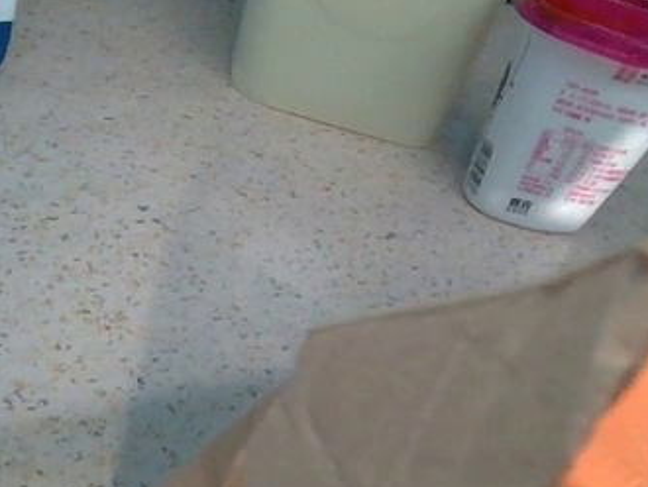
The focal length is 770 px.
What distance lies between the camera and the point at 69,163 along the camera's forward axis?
31.5cm

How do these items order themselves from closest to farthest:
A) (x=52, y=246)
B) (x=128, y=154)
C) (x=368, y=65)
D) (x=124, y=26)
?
(x=52, y=246)
(x=128, y=154)
(x=368, y=65)
(x=124, y=26)

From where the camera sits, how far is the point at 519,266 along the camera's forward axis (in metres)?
0.357

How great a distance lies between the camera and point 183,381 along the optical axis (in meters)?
0.239

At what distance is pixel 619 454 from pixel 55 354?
0.161 metres

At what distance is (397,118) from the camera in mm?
407

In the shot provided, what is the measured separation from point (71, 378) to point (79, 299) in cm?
3.6

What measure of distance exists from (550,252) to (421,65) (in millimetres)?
110

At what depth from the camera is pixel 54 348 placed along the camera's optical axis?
23.3 cm

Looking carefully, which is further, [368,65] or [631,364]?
[368,65]

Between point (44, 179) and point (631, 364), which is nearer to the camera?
point (631, 364)

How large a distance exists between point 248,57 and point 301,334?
0.183 m

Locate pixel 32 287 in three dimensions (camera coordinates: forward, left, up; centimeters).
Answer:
(25.1, 9.9, -1.5)

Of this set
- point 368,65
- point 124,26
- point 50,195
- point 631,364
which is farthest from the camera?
point 124,26

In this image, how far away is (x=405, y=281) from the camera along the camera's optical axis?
0.320 metres

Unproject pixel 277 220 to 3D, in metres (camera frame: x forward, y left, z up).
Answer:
(0.327, 0.020, 0.009)

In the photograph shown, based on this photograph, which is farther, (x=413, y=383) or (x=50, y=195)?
(x=50, y=195)

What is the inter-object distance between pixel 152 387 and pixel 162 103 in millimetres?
186

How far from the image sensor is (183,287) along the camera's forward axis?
275 mm

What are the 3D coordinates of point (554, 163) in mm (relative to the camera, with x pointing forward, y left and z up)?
(358, -102, 34)

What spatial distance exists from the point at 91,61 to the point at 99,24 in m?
0.048

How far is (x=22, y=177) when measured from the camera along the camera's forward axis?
29.8 centimetres

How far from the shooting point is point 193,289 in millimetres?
276
